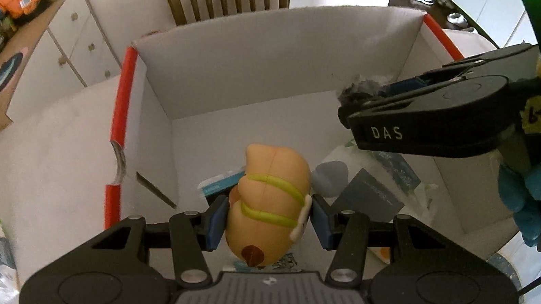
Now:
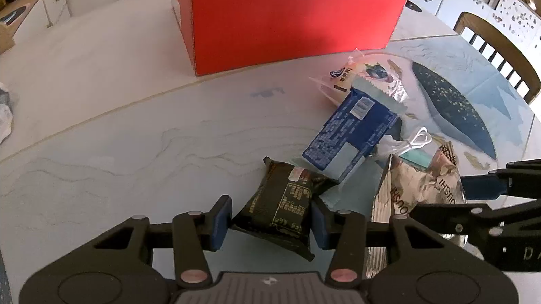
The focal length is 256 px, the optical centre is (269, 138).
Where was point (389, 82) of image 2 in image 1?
out of view
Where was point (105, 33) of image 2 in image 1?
[85, 170]
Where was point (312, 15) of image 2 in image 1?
out of view
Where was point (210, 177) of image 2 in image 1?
out of view
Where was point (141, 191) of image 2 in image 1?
out of view
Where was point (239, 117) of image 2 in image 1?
out of view
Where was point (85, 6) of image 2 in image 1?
[114, 15]
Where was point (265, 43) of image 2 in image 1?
out of view
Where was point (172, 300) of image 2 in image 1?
on the gripper
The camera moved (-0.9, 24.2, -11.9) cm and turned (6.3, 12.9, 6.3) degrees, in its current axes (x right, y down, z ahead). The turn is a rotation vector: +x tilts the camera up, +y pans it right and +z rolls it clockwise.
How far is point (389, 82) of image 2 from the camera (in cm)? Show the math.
Same point in image 1: out of view, so can't triangulate
Estimated depth ≈ 21.6 cm
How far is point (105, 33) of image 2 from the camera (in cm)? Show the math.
Same point in image 1: (85, 170)
Lens distortion: too large to triangulate
Estimated depth ≈ 29.9 cm
